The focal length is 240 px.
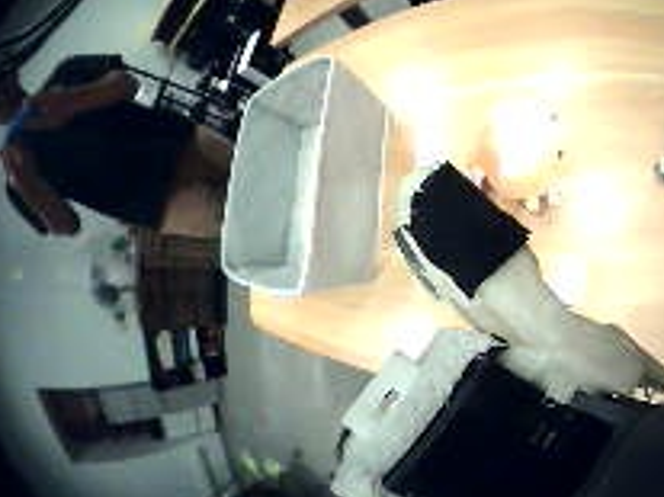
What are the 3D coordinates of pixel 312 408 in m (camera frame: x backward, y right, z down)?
(-1.616, -0.177, 1.161)

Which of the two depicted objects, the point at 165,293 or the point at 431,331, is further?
the point at 165,293

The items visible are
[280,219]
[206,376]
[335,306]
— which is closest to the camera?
[335,306]

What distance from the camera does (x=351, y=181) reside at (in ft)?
1.093

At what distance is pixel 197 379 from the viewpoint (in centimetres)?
226.4

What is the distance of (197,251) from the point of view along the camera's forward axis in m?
2.084

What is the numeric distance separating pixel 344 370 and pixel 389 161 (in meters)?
1.374

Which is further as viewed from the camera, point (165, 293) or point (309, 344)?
point (165, 293)

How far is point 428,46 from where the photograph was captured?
1.120 ft

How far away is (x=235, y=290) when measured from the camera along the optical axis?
2.312 meters

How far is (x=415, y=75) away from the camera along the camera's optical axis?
361 millimetres

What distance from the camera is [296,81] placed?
36.8 centimetres

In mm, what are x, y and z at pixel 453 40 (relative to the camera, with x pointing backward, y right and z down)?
(-307, 208, -382)

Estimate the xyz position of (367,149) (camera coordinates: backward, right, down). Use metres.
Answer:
(-0.357, 0.052, -0.155)

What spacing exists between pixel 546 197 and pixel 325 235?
0.295 meters

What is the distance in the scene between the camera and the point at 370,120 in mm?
358

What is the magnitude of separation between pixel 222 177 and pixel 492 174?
0.803m

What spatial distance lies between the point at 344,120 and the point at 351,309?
0.317 m

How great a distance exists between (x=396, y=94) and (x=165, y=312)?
243.3 centimetres

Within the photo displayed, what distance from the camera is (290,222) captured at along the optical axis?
21.21 inches

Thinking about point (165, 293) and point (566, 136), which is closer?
point (566, 136)

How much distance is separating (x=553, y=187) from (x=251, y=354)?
2.392m

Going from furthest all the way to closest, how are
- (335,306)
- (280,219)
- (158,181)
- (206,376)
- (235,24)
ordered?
(206,376)
(235,24)
(158,181)
(280,219)
(335,306)
